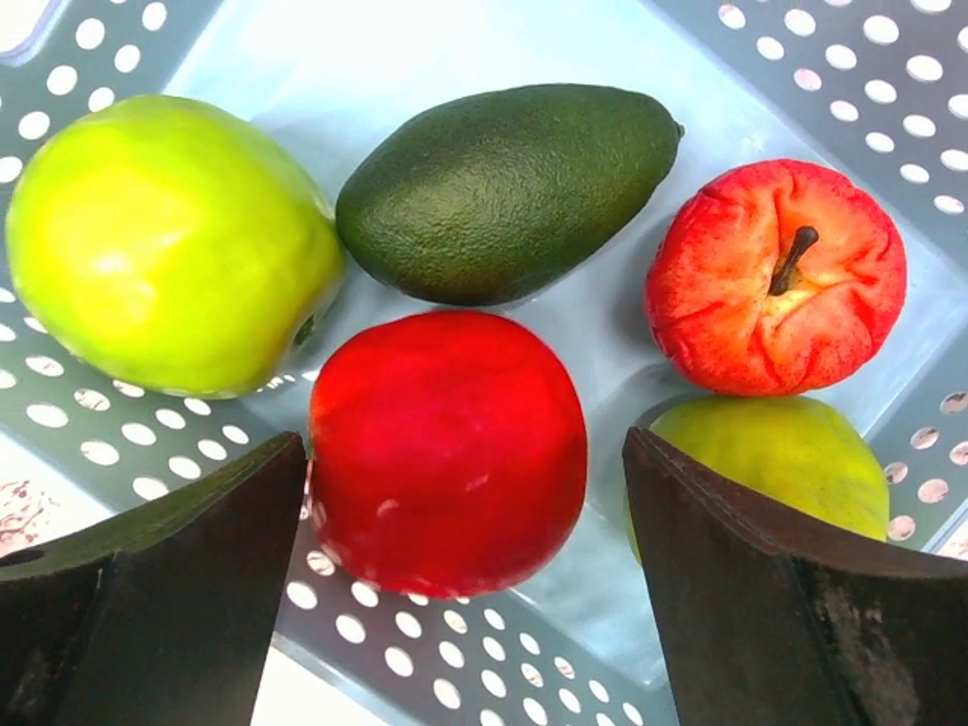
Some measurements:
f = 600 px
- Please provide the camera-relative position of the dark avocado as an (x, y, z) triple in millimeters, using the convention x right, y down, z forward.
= (5, -44, 147)
